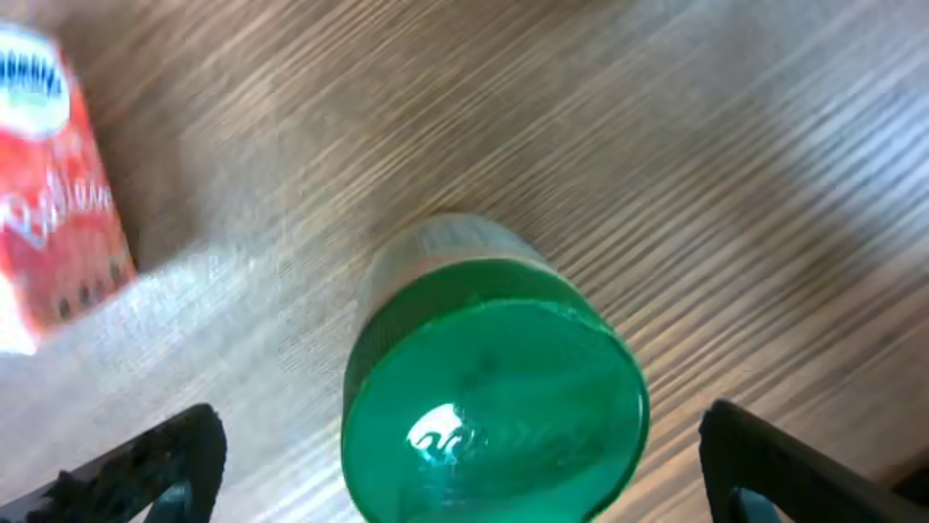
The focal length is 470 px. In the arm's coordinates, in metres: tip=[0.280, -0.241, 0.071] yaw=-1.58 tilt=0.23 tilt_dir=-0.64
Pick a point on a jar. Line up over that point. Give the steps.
Jar: at (494, 407)
Going straight down, the gripper lands at: (460, 429)
Offset right in the image ≈ 0.006 m
Offset up in the image ≈ 0.006 m
Image right, in the arm's axes = (cos(yaw), sin(yaw)) = (cos(-1.58), sin(-1.58)) = (-0.009, -1.000)
Image up, in the arm's axes = (-sin(yaw), cos(yaw)) = (1.000, -0.009)
Move = offset right * image right + offset up * image up = 0.006 * (-0.009, -1.000) + 0.006 * (1.000, -0.009) = (0.006, -0.006) m
Target = tip + move = (0.280, -0.241) + (0.006, -0.006) = (0.286, -0.247) m
Length of the move = sqrt(0.006^2 + (-0.006)^2) = 0.008 m
Lined up already (within 0.02 m)? 0.008 < 0.02, so yes
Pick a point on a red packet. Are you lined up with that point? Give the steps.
Red packet: at (51, 189)
Going straight down, the gripper lands at: (460, 429)
Offset right in the image ≈ -0.097 m
Offset up in the image ≈ 0.043 m
Image right, in the arm's axes = (cos(yaw), sin(yaw)) = (cos(-1.58), sin(-1.58)) = (-0.009, -1.000)
Image up, in the arm's axes = (-sin(yaw), cos(yaw)) = (1.000, -0.009)
Move = offset right * image right + offset up * image up = -0.097 * (-0.009, -1.000) + 0.043 * (1.000, -0.009) = (0.044, 0.097) m
Target = tip + move = (0.280, -0.241) + (0.044, 0.097) = (0.324, -0.144) m
Length of the move = sqrt(0.044^2 + 0.097^2) = 0.107 m
Lined up (within 0.02 m)? 0.107 >= 0.02, so no
